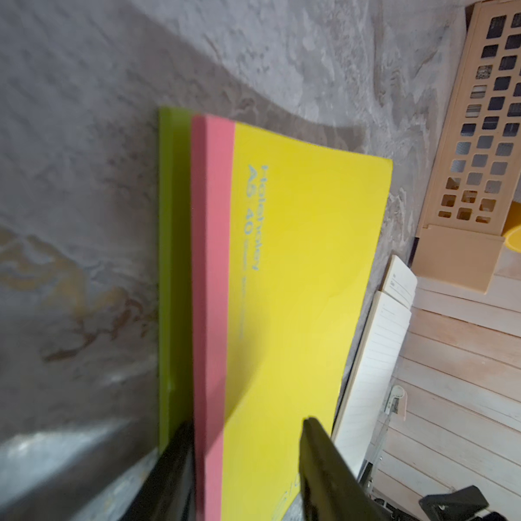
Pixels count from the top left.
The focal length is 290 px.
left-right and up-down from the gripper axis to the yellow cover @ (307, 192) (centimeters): 2.2 right / 6.2 up
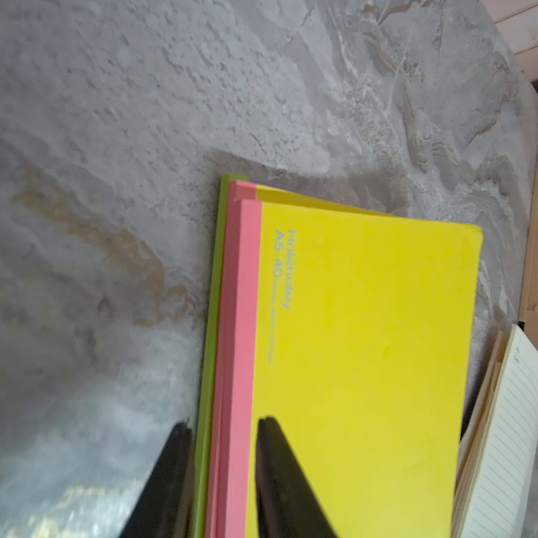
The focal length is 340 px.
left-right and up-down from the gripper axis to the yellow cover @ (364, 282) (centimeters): 6.0 right / 0.6 up
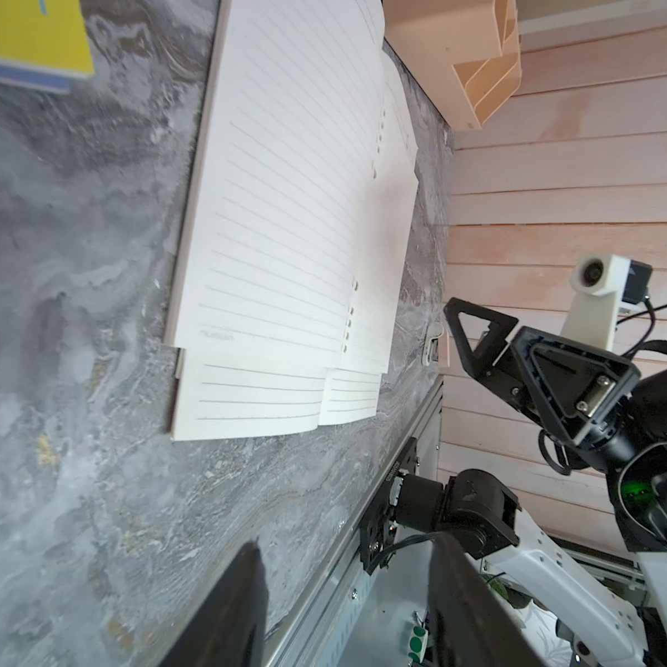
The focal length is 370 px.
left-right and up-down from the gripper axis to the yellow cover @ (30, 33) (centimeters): 8.4 left / 11.2 up
